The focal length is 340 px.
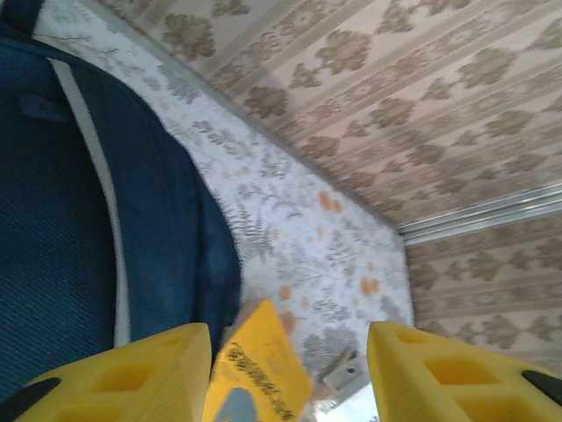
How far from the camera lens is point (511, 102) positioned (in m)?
0.509

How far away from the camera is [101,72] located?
0.236m

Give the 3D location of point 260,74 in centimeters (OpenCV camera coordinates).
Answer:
(-2.8, -18.8, 47.4)

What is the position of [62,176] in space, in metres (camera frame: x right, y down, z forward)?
(-0.122, -0.019, 0.191)

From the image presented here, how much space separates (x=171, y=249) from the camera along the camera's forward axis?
245 millimetres

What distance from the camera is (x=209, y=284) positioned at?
0.283 m

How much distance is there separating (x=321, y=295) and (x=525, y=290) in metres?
0.478

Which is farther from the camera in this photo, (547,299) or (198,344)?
(547,299)

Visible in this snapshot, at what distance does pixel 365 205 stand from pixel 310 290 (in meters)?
0.322

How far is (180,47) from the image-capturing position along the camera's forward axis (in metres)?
0.439

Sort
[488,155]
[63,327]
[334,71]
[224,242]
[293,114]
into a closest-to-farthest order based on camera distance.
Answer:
1. [63,327]
2. [224,242]
3. [334,71]
4. [293,114]
5. [488,155]

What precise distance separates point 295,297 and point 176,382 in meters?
0.421

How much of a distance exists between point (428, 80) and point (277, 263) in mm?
330

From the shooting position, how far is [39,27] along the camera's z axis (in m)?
0.307

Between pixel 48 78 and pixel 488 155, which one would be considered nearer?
pixel 48 78

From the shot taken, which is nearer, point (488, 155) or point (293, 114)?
point (293, 114)

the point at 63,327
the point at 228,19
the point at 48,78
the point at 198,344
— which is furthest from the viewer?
the point at 228,19

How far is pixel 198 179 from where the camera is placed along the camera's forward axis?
0.295 metres

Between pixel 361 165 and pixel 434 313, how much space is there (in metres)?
0.414

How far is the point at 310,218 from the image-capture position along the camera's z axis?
0.563 metres

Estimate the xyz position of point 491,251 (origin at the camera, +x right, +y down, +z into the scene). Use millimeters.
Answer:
(477, 91, 767)

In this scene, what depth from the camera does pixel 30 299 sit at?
168 mm

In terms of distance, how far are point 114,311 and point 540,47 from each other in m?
0.547
